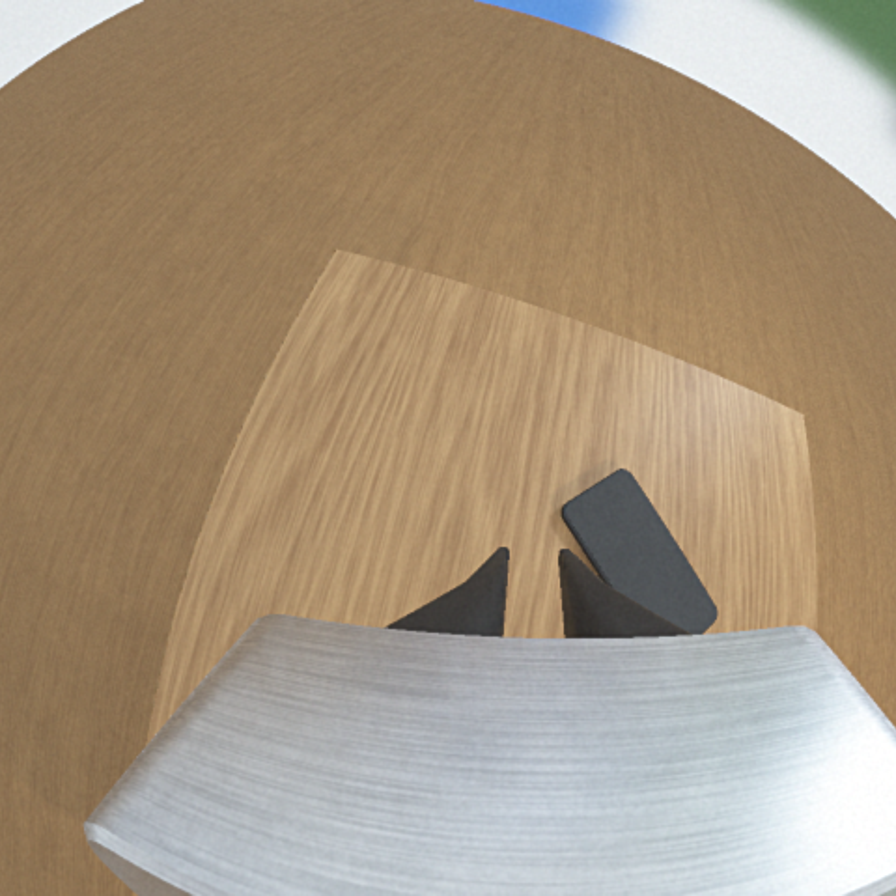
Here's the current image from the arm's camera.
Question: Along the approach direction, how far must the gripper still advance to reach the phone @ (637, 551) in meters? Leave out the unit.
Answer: 0.178

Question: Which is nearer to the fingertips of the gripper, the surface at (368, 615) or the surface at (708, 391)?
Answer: surface at (368, 615)

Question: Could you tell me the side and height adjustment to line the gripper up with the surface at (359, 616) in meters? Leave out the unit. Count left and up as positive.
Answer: [0.112, -0.102]

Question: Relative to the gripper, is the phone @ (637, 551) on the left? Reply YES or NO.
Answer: NO

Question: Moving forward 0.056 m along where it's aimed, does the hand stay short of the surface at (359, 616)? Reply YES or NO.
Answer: YES

